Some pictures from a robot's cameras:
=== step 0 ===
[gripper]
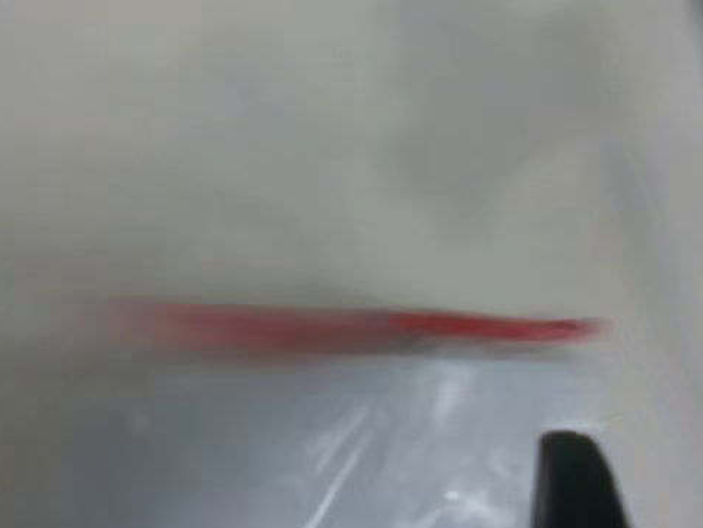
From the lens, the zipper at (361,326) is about thirty-two centimetres away.
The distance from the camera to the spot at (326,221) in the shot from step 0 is thirty-two centimetres.
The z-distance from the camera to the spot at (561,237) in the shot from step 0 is forty-seven centimetres.
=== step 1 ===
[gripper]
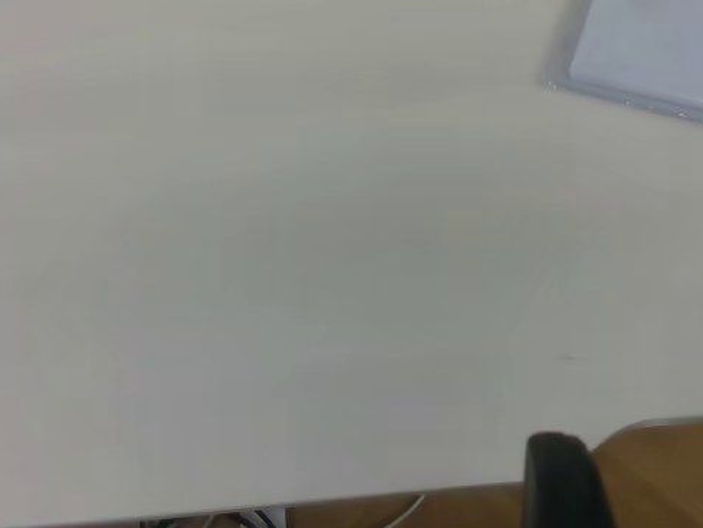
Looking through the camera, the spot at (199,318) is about forty-nine centimetres away.
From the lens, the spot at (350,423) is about forty-six centimetres away.
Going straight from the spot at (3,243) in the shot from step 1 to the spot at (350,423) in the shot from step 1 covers twenty-two centimetres.
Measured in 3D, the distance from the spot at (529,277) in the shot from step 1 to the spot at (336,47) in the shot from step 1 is eighteen centimetres.
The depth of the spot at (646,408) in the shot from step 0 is fifty-one centimetres.
